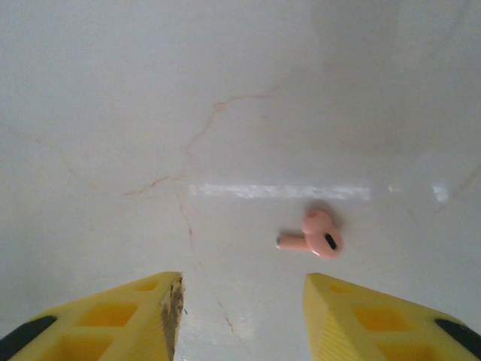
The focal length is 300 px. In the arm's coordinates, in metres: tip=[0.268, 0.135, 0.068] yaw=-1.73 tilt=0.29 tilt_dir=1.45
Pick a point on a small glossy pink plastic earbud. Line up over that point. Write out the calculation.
Small glossy pink plastic earbud: pixel (323, 238)
Going straight down, the gripper lands at: (276, 199)
Gap right in the image: about 0.024 m
Gap up in the image: about -0.010 m
Image right, in the arm's axes = (cos(yaw), sin(yaw)) = (cos(-1.73), sin(-1.73)) = (-0.159, -0.987)
Image up, in the arm's axes = (-sin(yaw), cos(yaw)) = (0.987, -0.159)
Move = gap right * image right + gap up * image up = 0.024 * (-0.159, -0.987) + (-0.010) * (0.987, -0.159) = (-0.014, -0.022) m
Target = tip + move = (0.268, 0.135) + (-0.014, -0.022) = (0.254, 0.113) m
Length of the move = sqrt((-0.014)^2 + (-0.022)^2) = 0.026 m
Already lined up (within 0.02 m)? 0.026 >= 0.02, so no
